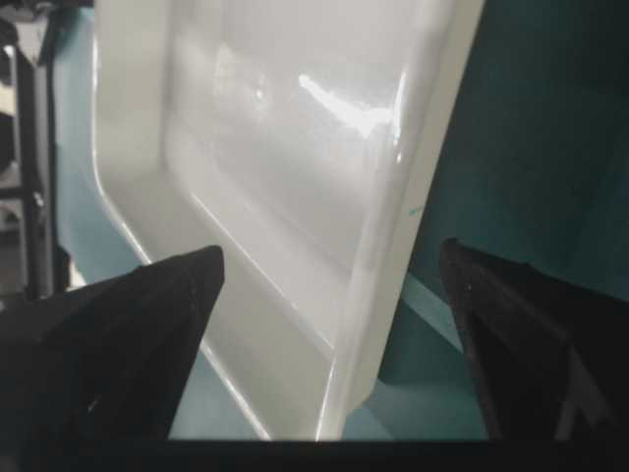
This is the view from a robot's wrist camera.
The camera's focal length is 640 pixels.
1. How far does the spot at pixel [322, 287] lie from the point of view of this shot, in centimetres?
28 centimetres
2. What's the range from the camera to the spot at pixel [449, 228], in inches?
8 inches
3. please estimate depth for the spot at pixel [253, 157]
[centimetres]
32 centimetres
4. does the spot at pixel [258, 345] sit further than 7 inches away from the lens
yes
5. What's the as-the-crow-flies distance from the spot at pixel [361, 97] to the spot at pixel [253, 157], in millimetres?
91 millimetres
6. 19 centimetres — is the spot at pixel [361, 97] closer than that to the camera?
no
